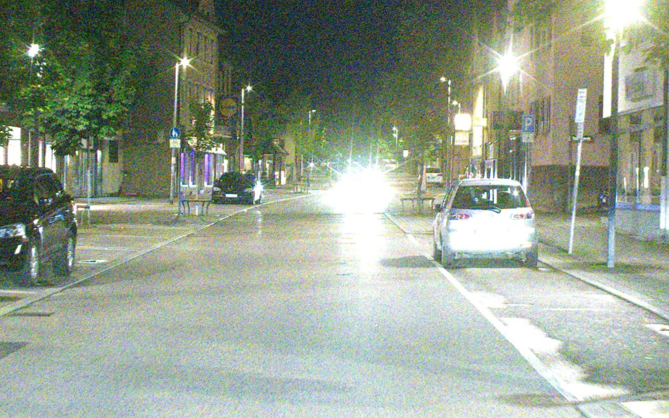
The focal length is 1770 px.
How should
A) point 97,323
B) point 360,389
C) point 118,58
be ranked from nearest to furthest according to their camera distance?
point 360,389, point 97,323, point 118,58

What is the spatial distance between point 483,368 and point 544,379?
0.90m

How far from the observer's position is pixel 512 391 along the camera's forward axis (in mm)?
13554

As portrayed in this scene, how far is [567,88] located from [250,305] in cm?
3869

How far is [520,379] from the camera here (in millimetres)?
14390

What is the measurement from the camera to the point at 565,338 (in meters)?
17.8

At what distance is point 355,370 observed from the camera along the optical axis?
14.9 metres

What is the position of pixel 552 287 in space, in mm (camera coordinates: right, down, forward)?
(3125, 1112, 25366)

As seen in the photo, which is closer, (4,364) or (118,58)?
(4,364)

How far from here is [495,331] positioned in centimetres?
1848

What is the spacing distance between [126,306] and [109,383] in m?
8.21

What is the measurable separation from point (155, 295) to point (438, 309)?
14.8 ft

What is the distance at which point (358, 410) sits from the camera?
1242cm

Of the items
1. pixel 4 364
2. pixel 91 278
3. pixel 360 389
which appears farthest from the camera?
pixel 91 278

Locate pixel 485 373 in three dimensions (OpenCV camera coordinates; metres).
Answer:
(1.26, 1.36, 14.73)

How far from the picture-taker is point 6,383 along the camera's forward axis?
1398 centimetres

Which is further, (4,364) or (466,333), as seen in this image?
(466,333)

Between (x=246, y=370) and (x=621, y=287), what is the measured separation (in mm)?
10800

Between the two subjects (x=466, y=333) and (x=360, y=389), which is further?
(x=466, y=333)

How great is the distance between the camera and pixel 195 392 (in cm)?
1328

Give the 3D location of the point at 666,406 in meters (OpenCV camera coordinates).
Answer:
(2.31, 1.37, 12.31)

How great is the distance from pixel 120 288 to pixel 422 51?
40.2 metres

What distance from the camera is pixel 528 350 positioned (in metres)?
16.5
